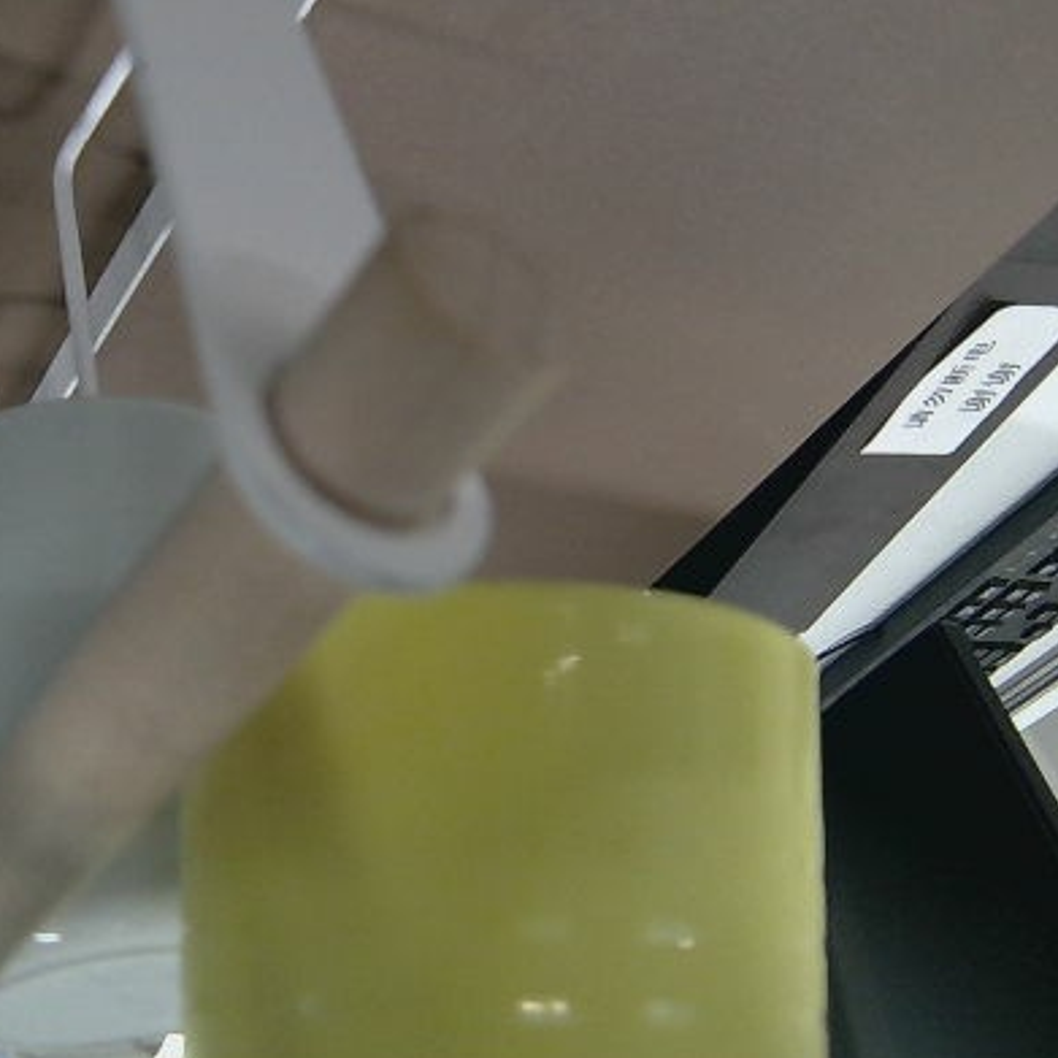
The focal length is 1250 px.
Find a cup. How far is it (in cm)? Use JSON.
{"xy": [507, 853], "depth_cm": 10.8}
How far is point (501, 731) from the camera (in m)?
0.110
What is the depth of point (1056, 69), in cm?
31.0
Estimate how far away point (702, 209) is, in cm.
31.6
